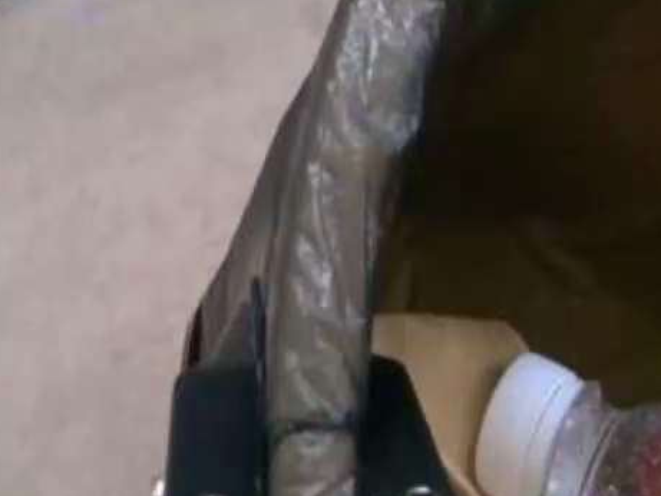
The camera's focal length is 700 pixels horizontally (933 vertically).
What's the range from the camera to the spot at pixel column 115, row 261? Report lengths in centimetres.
87.5
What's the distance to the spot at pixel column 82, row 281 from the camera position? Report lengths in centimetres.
85.1
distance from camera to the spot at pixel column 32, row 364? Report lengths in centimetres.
76.4
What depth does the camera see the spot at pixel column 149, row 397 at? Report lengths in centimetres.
74.2
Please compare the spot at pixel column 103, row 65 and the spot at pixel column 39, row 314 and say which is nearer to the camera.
spot at pixel column 39, row 314
